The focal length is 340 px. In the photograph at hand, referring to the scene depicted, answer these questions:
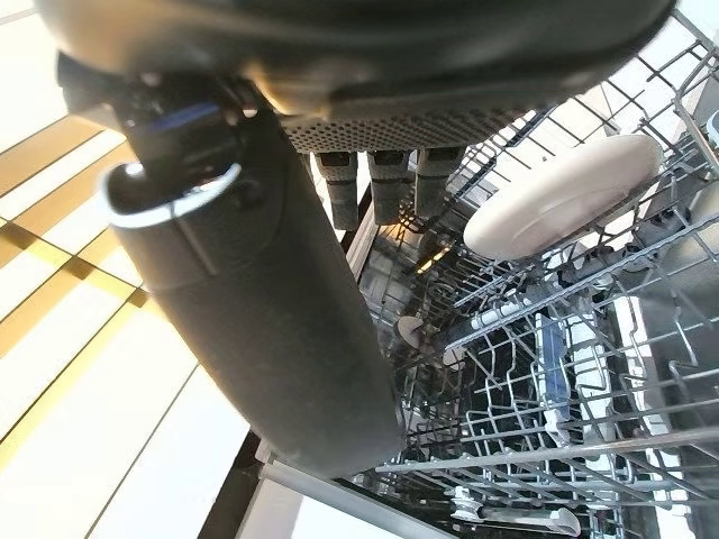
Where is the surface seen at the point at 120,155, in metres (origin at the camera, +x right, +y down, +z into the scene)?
(-0.658, -0.346, 0.938)

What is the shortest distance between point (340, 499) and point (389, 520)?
2.54 inches

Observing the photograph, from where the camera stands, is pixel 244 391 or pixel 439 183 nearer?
pixel 244 391

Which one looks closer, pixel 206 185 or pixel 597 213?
pixel 206 185

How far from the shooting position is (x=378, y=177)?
0.143 m

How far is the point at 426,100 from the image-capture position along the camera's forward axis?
5.1cm

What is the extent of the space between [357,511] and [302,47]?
13.50 inches

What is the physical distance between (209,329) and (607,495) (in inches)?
15.02

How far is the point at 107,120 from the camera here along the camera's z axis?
49 mm

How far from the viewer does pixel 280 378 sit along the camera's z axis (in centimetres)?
6.8

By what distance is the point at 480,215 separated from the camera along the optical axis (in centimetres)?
31.3

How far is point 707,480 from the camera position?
250 millimetres

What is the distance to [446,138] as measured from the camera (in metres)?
0.076

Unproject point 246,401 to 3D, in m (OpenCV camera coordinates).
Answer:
(-0.024, 0.026, 0.072)

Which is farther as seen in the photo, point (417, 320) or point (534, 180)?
point (417, 320)

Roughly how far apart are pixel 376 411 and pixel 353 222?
0.345ft

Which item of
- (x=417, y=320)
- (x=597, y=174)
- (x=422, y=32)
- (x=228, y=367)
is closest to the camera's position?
(x=422, y=32)

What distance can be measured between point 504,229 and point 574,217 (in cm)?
5.7

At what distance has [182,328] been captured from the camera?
0.062 meters

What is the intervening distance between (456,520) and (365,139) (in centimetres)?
40.8

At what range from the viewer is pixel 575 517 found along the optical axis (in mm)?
302

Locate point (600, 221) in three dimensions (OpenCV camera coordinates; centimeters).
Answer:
(21.9, -5.3, 30.7)

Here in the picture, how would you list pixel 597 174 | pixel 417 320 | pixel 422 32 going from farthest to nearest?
1. pixel 417 320
2. pixel 597 174
3. pixel 422 32
